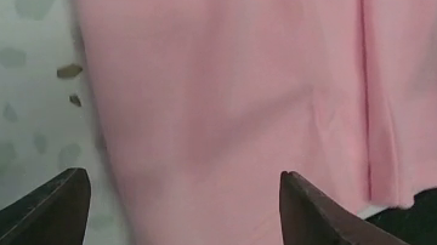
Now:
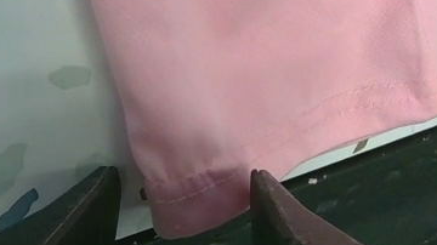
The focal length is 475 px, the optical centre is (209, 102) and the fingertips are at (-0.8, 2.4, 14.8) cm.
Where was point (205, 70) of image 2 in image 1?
[186, 208]
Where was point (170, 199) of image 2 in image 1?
out of view
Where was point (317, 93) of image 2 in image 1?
[263, 212]
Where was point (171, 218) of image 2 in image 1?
out of view
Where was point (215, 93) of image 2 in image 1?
[194, 222]
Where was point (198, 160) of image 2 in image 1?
out of view
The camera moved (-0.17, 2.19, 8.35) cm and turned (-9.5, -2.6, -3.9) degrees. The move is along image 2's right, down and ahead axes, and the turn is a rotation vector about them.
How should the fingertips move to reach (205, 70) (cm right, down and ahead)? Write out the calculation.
Match in image 1: (186, 208)
Lens distortion: small
Corrected for the turn = (186, 208) rotated by (9.5, 2.6, 3.9) degrees = (204, 126)
Parallax in y = 126 - 70 = 56 px
Pixels from centre = 126 - 102 = 24 px
Depth = (focal length * move down - pixels from centre * move ahead) / parallax = (475 * 2.19 - 24 * 8.35) / 56 = (1040.25 - 200.4) / 56 = 839.85 / 56 = 15.0 cm
Right of the camera = (x - centre x) * depth / focal length = (205 - 209) * 15.0 / 475 = -0.1 cm
Down from the camera = (y - centre y) * depth / focal length = (70 - 102) * 15.0 / 475 = -1.0 cm
From the fingertips = (right, down, depth) - fingertips = (-0.1, -1.0, 15.0) - (-0.8, 2.4, 14.8) = (0.7, -3.4, 0.2) cm
If I closed now, would that point be between the fingertips? no
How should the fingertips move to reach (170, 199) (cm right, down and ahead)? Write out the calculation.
Match in image 1: out of view, so can't triangulate
Estimated depth ≈ 14.4 cm
Right of the camera = (x - centre x) * depth / focal length = (170 - 209) * 14.4 / 475 = -1.2 cm
Down from the camera = (y - centre y) * depth / focal length = (199 - 102) * 14.4 / 475 = 2.9 cm
From the fingertips = (right, down, depth) - fingertips = (-1.2, 2.9, 14.4) - (-0.8, 2.4, 14.8) = (-0.4, 0.5, -0.4) cm
If I closed now, would that point be between the fingertips? yes
